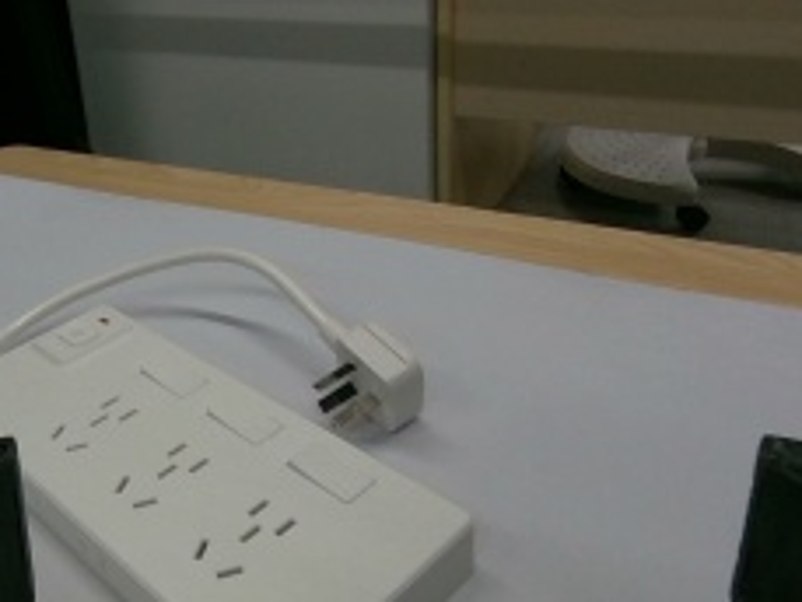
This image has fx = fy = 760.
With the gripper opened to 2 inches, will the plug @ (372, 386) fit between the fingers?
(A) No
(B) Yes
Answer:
(B)
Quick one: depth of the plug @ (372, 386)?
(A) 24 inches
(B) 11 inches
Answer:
(B)
